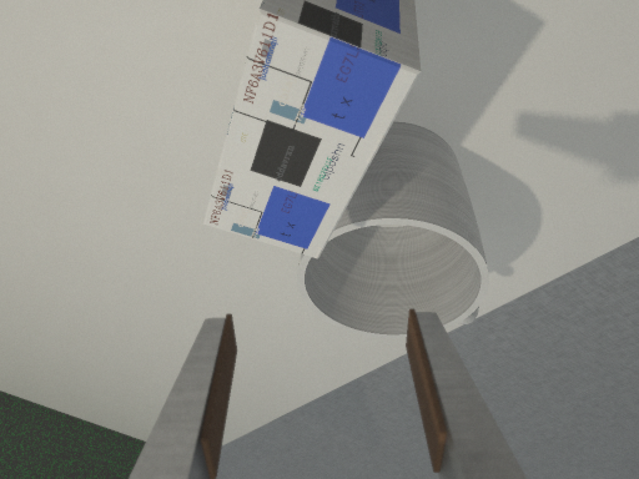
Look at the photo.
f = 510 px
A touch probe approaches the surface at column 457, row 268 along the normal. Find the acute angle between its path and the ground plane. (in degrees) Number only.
4
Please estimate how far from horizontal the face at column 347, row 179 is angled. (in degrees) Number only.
0
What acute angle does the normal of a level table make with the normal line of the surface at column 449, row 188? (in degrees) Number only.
86
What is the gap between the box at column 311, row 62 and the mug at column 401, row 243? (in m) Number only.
0.015
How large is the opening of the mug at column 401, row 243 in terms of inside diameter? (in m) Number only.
0.085
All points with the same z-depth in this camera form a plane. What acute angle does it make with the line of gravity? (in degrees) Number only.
43
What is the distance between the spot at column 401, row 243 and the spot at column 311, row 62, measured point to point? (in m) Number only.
0.197
